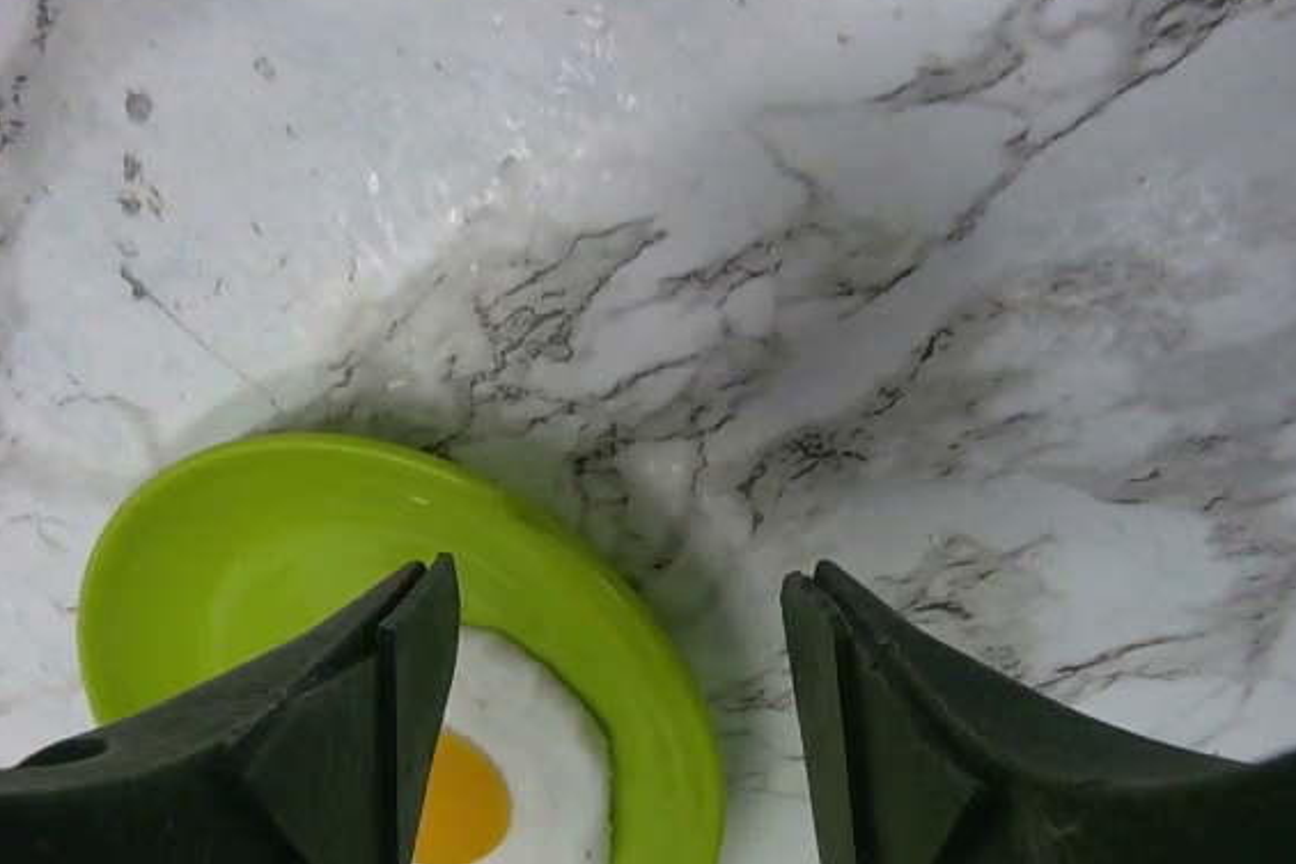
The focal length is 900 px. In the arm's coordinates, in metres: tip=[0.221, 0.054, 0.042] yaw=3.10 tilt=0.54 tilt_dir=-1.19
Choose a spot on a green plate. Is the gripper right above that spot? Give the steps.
Green plate: pixel (258, 535)
Going straight down, the gripper lands at: (668, 509)
Error right in the picture ≈ -0.091 m
Error up in the picture ≈ -0.012 m
Picture right, in the arm's axes = (cos(yaw), sin(yaw)) = (cos(3.10), sin(3.10)) = (-0.999, 0.042)
Picture up, in the arm's axes = (-sin(yaw), cos(yaw)) = (-0.042, -0.999)
Move = error right * picture right + error up * picture up = -0.091 * (-0.999, 0.042) + (-0.012) * (-0.042, -0.999) = (0.091, 0.008) m
New position = tip + move = (0.221, 0.054) + (0.091, 0.008) = (0.312, 0.062) m
Distance to move = sqrt(0.091^2 + 0.008^2) = 0.091 m
Lined up (within 0.02 m)? 0.091 >= 0.02, so no
